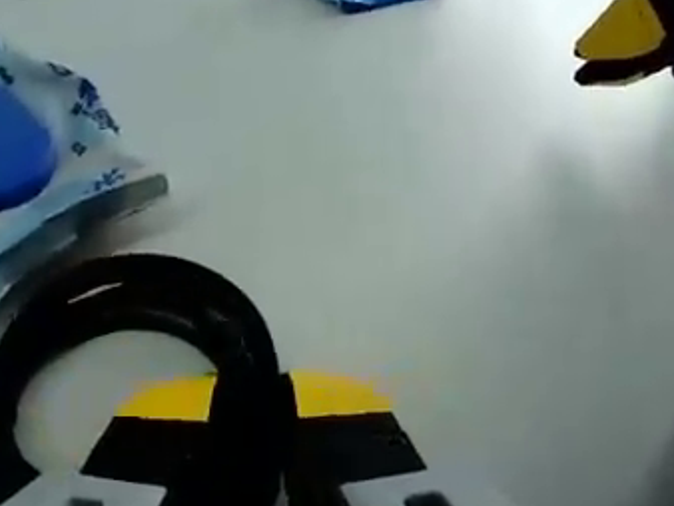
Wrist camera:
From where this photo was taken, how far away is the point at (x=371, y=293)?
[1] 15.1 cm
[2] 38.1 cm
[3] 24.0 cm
1
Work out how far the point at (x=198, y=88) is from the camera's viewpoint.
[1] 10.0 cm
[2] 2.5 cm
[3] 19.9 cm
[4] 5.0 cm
3
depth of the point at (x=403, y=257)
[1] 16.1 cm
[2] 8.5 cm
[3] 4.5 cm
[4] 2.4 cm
1
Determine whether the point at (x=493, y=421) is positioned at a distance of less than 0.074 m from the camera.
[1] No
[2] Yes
1
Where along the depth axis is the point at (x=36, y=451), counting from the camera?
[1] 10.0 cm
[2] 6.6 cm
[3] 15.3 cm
1
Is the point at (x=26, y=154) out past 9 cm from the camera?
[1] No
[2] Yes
2
